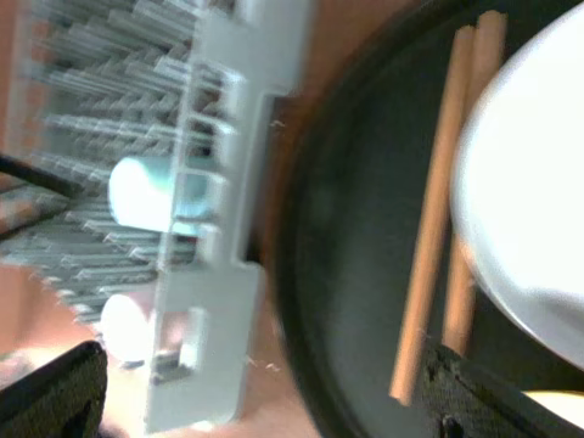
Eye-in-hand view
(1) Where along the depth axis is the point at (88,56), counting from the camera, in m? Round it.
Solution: about 0.58 m
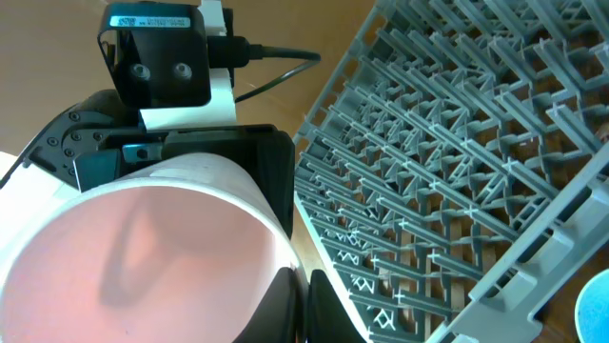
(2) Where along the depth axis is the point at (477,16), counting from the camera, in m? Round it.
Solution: about 0.43 m
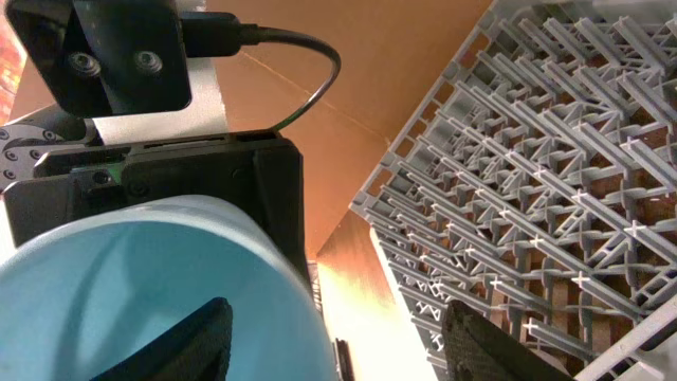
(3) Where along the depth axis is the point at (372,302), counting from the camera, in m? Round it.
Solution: about 0.65 m
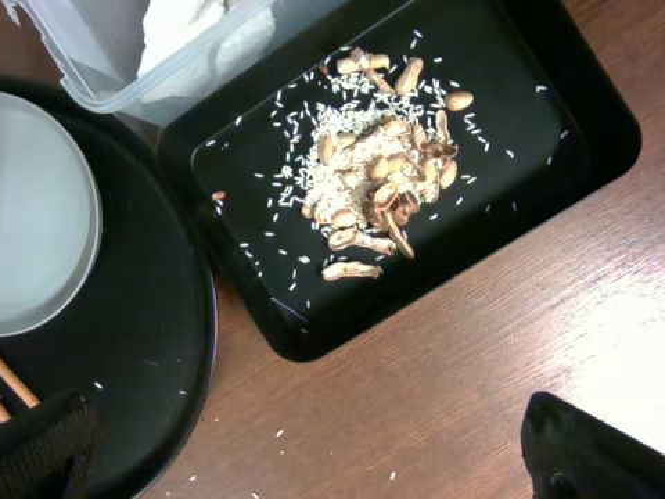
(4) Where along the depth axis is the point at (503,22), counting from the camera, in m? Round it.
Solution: about 0.32 m
